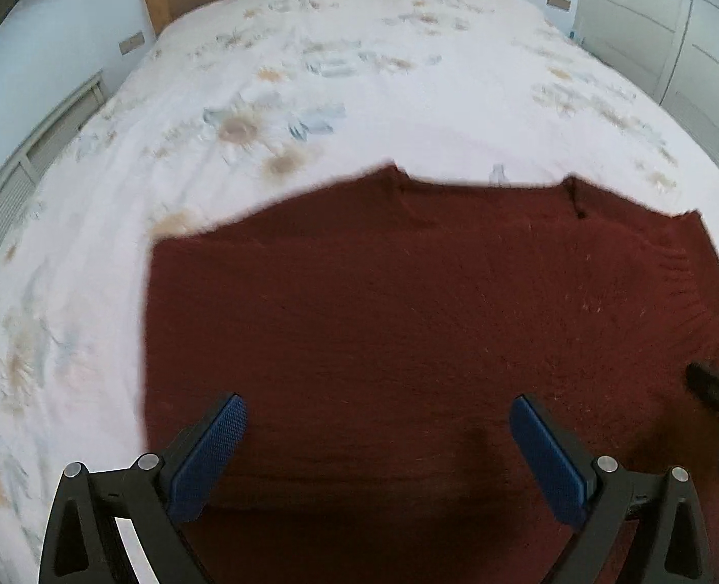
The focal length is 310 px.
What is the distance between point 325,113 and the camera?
302 millimetres

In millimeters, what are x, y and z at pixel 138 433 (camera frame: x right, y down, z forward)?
(-139, 85, 144)

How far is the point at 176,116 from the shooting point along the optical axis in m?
0.372

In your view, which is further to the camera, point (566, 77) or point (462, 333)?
point (566, 77)

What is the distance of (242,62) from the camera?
48.4 centimetres

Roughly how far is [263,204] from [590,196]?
269 millimetres

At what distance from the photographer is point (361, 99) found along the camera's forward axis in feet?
1.042

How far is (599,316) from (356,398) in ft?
0.516

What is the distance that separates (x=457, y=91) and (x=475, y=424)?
38.1cm

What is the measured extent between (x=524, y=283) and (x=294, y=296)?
0.449ft

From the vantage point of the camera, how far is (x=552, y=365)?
5.71 inches

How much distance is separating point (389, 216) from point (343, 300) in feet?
0.214

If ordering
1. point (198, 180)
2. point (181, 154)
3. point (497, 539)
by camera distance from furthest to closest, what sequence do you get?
point (181, 154) → point (198, 180) → point (497, 539)

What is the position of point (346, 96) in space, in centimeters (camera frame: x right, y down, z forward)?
(-1.9, -23.5, 32.6)

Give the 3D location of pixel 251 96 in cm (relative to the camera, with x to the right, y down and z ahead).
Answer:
(-15.5, -27.7, 36.2)

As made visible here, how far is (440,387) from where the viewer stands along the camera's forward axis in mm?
146

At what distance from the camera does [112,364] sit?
0.167 meters

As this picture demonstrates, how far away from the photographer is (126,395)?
15.6cm

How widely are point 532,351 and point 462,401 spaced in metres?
0.050

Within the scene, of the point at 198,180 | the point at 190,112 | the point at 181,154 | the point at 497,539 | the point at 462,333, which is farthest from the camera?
the point at 190,112

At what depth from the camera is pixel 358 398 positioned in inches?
5.75

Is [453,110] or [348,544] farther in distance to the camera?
[453,110]

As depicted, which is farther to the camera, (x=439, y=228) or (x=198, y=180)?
(x=198, y=180)
